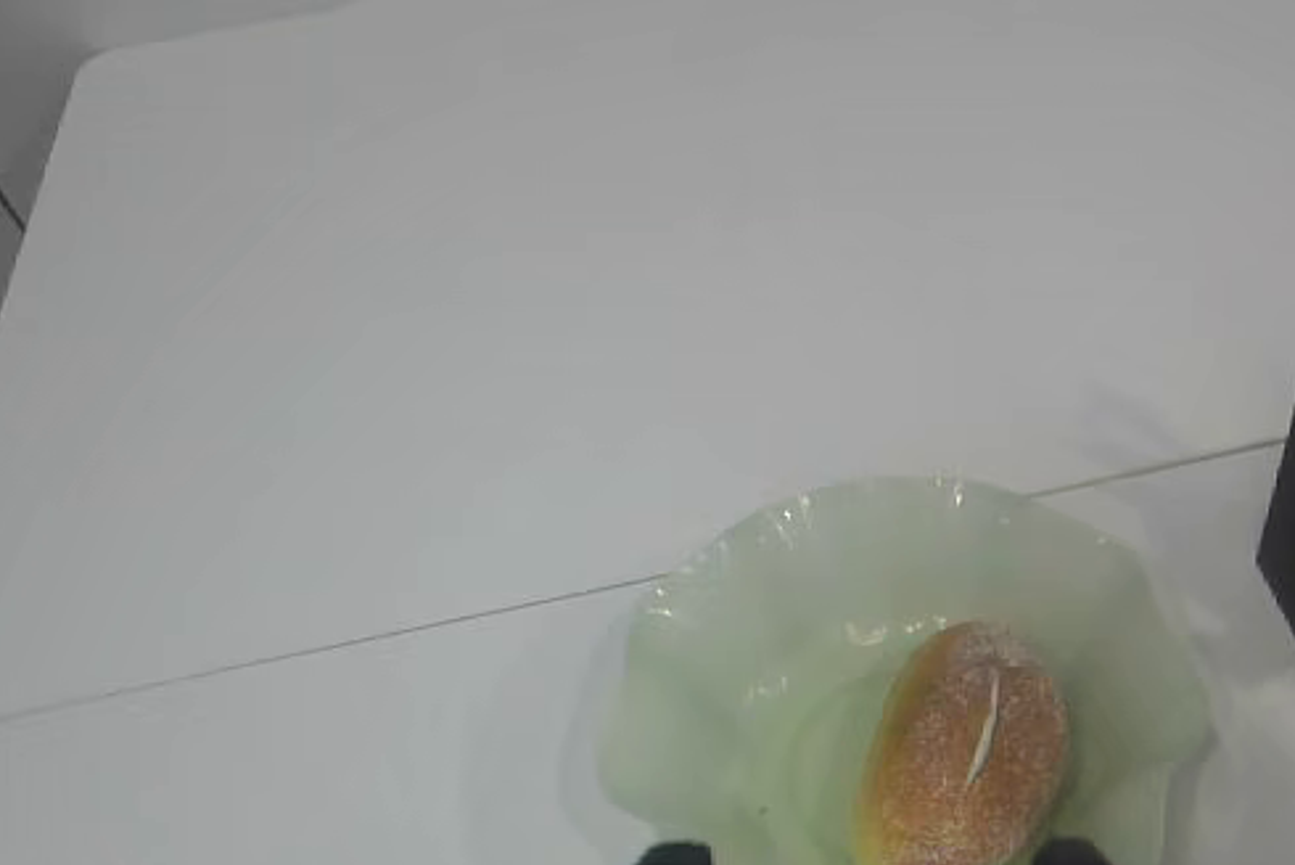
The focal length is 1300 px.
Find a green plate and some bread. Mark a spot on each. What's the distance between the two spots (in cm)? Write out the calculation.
Green plate: pixel (767, 649), depth ≈ 53.3 cm
Bread: pixel (973, 739), depth ≈ 44.4 cm
Difference in the image plane ≈ 8.0 cm
Depth difference = 53.3 - 44.4 = 8.9 cm
Total distance = √(difference in the image plane² + depth difference²) = √(8.0² + 8.9²) = 12.0 cm
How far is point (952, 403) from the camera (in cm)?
64.3
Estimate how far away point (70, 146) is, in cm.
87.4
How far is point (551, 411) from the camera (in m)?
0.667
